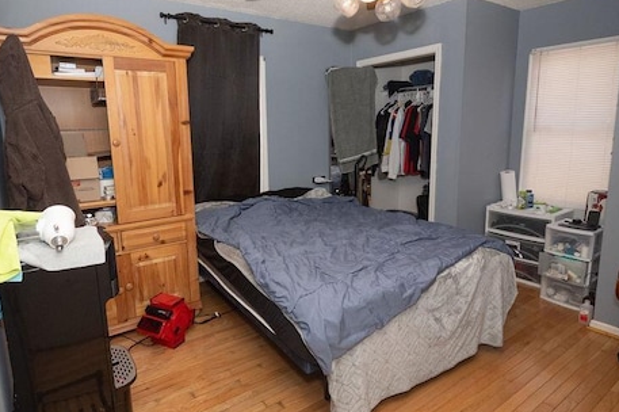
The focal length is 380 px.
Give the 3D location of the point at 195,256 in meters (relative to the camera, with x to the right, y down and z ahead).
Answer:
(-0.84, 0.37, 2.79)

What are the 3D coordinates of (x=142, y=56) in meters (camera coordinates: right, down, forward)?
(-1.08, -0.97, 2.40)

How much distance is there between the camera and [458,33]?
3.16m

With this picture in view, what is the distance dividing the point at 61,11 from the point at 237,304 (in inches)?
96.3

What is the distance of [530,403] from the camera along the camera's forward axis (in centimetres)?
201

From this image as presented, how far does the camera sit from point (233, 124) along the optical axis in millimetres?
3388

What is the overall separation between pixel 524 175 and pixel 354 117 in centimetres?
176

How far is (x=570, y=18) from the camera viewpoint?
3.24 metres

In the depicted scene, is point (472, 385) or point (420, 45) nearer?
point (472, 385)

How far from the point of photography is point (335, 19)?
3725 millimetres

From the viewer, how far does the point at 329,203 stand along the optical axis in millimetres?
3423

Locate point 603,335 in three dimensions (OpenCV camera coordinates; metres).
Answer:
(1.98, 0.87, 2.66)

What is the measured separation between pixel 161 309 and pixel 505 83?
11.5ft

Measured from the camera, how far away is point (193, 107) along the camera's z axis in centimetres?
318

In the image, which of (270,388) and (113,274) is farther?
(270,388)

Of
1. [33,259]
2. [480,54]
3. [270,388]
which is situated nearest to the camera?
[33,259]

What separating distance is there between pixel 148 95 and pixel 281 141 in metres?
1.60

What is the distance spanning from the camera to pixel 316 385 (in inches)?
84.2

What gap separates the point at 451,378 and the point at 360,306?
90 centimetres

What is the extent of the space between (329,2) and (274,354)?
2825 millimetres

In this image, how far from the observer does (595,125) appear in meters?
3.29

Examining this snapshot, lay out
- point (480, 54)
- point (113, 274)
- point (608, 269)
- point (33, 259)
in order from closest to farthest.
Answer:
point (33, 259) < point (113, 274) < point (608, 269) < point (480, 54)
